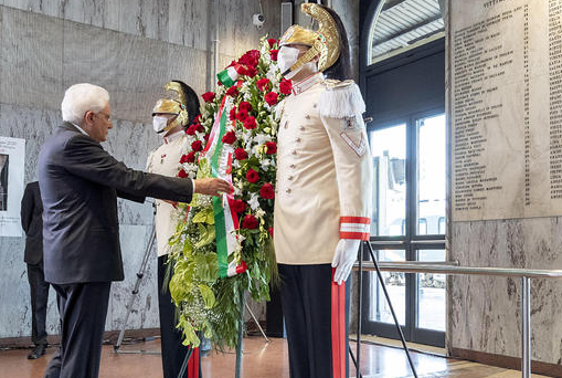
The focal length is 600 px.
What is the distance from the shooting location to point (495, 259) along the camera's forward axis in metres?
4.98

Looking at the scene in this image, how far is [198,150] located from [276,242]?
905 millimetres

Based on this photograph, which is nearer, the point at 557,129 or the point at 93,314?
the point at 93,314

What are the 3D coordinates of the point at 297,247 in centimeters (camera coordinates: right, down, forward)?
(7, 23, 238)

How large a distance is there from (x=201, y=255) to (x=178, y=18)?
5.19 m

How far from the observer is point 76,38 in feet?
21.6

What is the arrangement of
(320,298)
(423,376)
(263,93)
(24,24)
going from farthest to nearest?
1. (24,24)
2. (423,376)
3. (263,93)
4. (320,298)

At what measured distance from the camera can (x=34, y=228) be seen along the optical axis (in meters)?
5.63

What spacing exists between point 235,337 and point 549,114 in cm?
326

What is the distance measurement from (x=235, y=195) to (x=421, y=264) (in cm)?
150

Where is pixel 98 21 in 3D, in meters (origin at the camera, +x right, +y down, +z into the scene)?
(-2.02, -1.85, 6.74)

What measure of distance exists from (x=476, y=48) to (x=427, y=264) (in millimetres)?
2542

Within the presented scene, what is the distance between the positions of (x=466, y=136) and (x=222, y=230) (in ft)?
11.0

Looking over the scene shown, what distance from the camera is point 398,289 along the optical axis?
6.69 metres

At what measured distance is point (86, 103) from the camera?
2.79 meters

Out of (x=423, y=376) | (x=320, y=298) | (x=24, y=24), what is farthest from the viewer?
(x=24, y=24)

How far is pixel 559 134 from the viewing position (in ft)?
15.0

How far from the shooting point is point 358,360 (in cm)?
325

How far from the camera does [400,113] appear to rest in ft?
21.8

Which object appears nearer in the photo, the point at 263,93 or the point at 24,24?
the point at 263,93

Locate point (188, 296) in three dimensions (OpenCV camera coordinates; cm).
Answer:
(-43, 51, 279)

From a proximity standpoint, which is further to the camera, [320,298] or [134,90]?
[134,90]

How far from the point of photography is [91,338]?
267cm
